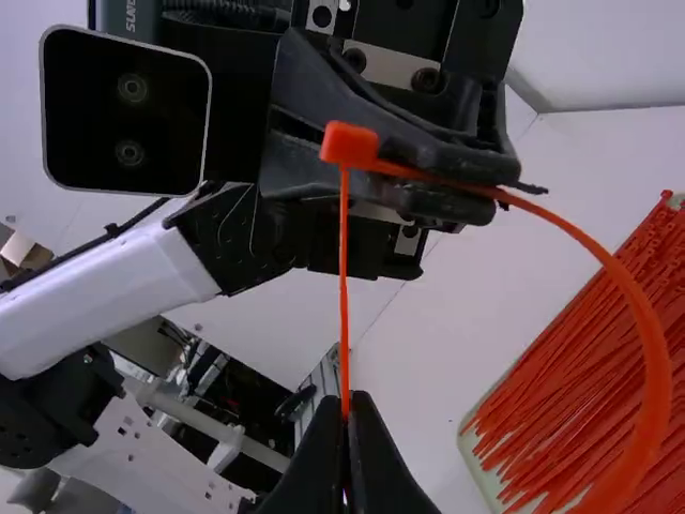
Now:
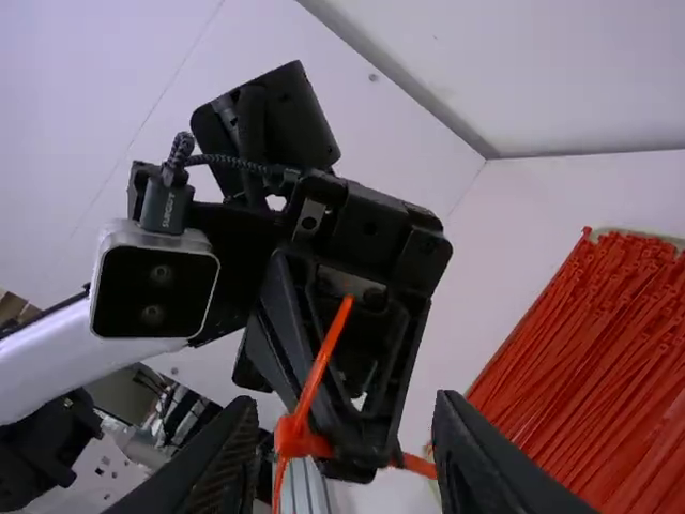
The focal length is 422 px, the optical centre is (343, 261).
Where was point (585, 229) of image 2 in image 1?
[665, 193]
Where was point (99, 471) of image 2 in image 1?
[121, 431]
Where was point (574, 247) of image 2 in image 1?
[649, 214]
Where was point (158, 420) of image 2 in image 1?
[183, 370]
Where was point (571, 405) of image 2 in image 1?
[640, 392]
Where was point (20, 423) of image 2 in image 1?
[40, 378]
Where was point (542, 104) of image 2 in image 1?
[619, 46]
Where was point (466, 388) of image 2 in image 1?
[509, 362]
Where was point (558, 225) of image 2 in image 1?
[626, 188]
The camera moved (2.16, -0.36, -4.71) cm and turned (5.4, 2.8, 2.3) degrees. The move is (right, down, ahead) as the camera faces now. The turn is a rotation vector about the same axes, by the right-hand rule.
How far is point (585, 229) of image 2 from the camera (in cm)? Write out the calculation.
Same point in image 1: (665, 193)
Lens distortion: small
With the camera's turn undone = (665, 193) rotated by (-5.4, -2.8, -2.3) degrees = (628, 223)
Parallax in x = 628 - 585 = 43 px
Pixels from centre = 628 - 343 = 285 px
Depth = (focal length × move right - pixels from centre × move ahead) / parallax = (422 × 2.16 - 285 × (-4.71)) / 43 = (911.52 - (-1342.35)) / 43 = 2253.87 / 43 = 52.4 cm
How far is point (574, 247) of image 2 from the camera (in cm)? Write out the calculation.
Same point in image 1: (649, 214)
Lens distortion: small
With the camera's turn undone = (649, 214) rotated by (-5.4, -2.8, -2.3) degrees = (615, 244)
Parallax in x = 615 - 574 = 41 px
Pixels from centre = 615 - 343 = 272 px
Depth = (focal length × move right - pixels from centre × move ahead) / parallax = (422 × 2.16 - 272 × (-4.71)) / 41 = (911.52 - (-1281.12)) / 41 = 2192.64 / 41 = 53.5 cm
